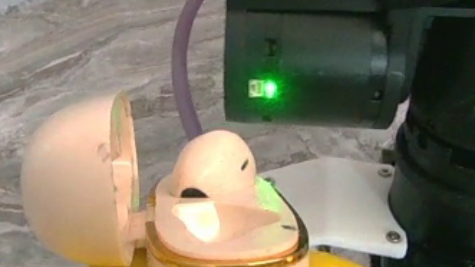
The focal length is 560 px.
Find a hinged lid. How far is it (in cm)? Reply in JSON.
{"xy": [81, 191], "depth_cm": 6.8}
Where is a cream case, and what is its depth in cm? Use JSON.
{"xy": [224, 241], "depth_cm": 6.7}
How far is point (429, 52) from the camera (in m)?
0.188
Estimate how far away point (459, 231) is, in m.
0.205
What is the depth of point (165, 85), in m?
0.481
